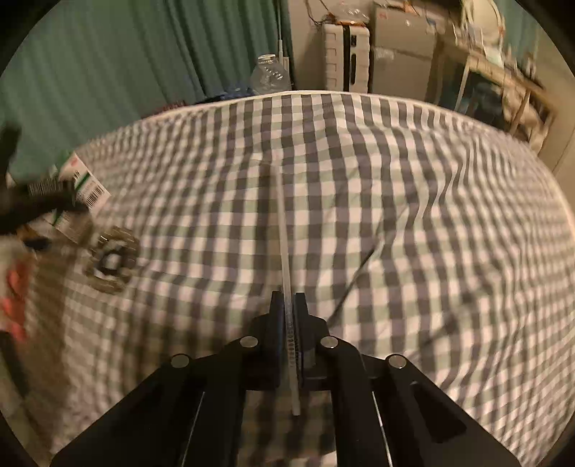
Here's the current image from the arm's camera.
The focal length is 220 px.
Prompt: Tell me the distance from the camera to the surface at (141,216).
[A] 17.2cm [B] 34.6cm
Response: [A]

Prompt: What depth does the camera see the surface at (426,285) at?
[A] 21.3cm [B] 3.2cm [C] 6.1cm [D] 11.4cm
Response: [D]

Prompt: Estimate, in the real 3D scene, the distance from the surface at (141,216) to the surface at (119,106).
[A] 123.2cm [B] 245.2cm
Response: [A]

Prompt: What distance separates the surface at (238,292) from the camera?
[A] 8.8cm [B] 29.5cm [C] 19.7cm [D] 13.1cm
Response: [D]

